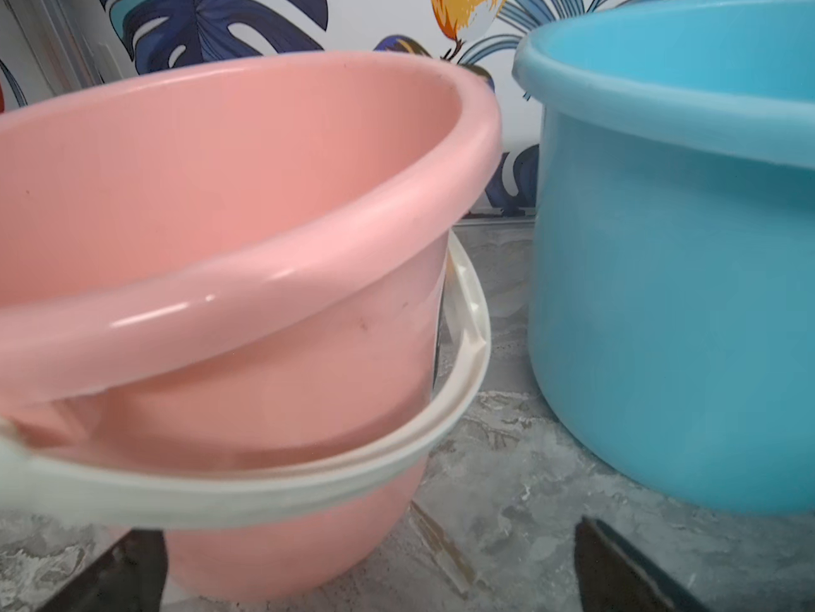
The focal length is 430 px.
For pointing at the glossy blue plastic bucket at (759, 308), the required shift in the wrist image is up.
The forward offset of the glossy blue plastic bucket at (759, 308) from the gripper's fingertips along the tool axis is 53 mm.
The lateral shift required before the jaws line up with the glossy blue plastic bucket at (759, 308) is 118 mm right.
